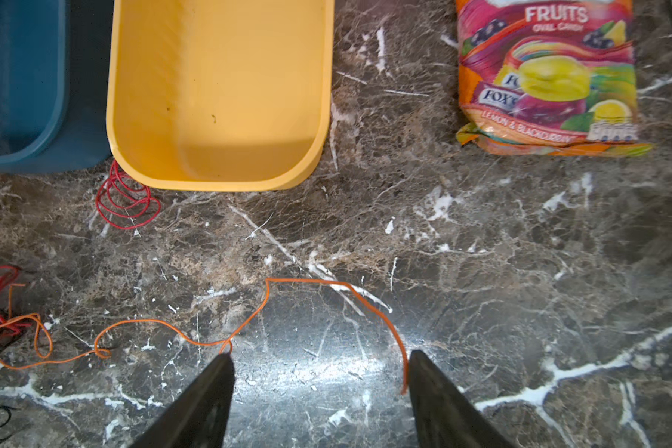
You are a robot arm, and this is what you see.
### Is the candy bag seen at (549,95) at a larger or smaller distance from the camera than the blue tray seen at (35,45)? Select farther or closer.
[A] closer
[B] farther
A

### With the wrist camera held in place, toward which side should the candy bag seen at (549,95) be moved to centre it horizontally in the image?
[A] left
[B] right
A

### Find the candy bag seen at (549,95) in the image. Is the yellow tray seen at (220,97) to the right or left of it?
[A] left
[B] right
A

